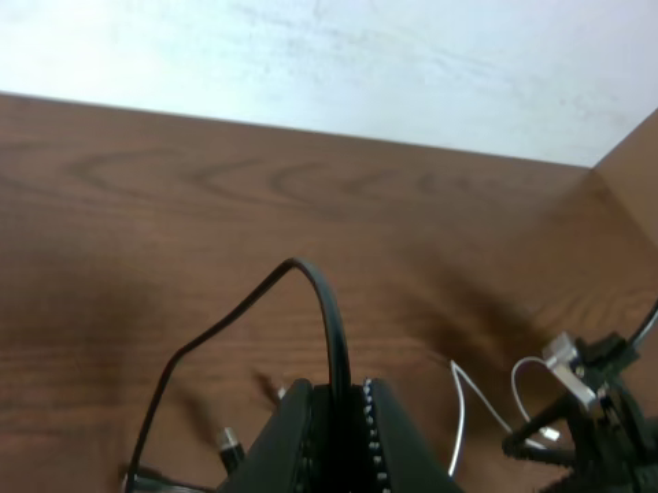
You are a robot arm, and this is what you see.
Prompt: I need to know: is the table seen at <34, 274> over 10 cm from the camera?
Response: yes

Prompt: I need to know: is point <494, 203> over 40 cm from the camera?
Response: yes

Prompt: I need to know: is point <554, 458> over 20 cm from the camera?
Response: yes

Prompt: I need to know: is point <229, 228> over 90 cm from the camera?
Response: no

Prompt: I need to know: is point <605, 360> over 20 cm from the camera?
Response: yes

